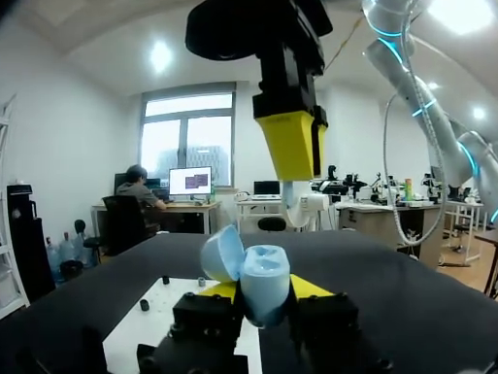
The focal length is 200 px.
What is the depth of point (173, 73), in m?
2.132
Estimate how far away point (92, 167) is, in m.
1.886
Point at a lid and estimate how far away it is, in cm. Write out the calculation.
Pixel: (221, 255)
Edge pixels: (222, 228), (222, 282)
Size in the image = 282 − 228 = 54 px
Physical size ≈ 2.8 cm
Depth = focal length × physical size / size in the image = 200 × 2.8 / 54 = 10.4 cm
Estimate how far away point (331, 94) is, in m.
2.603
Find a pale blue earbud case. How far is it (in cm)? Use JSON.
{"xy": [264, 286], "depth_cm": 9.0}
